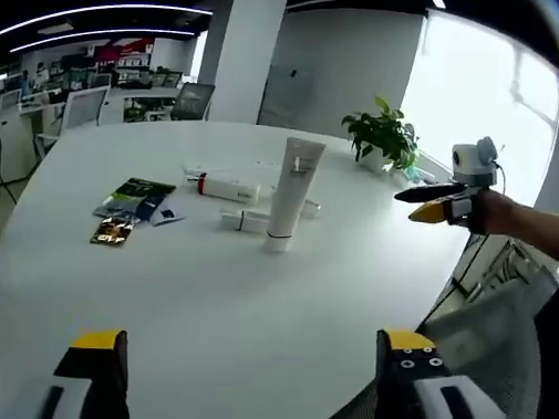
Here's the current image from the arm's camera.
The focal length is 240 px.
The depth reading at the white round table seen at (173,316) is 23 centimetres.
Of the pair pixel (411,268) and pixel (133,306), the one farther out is pixel (411,268).
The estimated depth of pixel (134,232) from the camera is 32 centimetres.
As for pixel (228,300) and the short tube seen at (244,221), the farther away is the short tube seen at (244,221).
